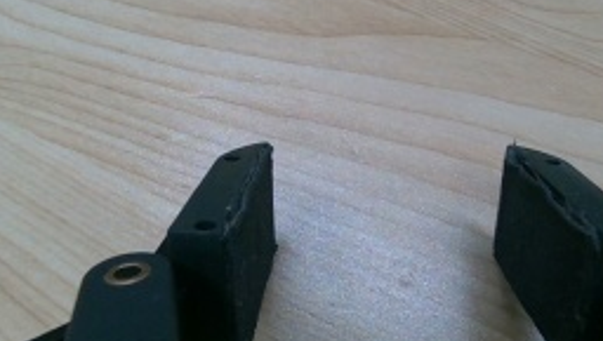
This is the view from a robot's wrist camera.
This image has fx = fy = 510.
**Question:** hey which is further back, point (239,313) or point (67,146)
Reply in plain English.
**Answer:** Point (67,146) is the farther one.

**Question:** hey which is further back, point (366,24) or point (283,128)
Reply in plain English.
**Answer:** Point (366,24) is the farther one.

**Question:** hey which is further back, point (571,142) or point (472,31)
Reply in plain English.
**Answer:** Point (472,31) is the farther one.

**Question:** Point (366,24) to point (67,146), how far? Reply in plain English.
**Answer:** approx 8.7 centimeters

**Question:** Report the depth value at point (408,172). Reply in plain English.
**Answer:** 11.8 centimeters or so.

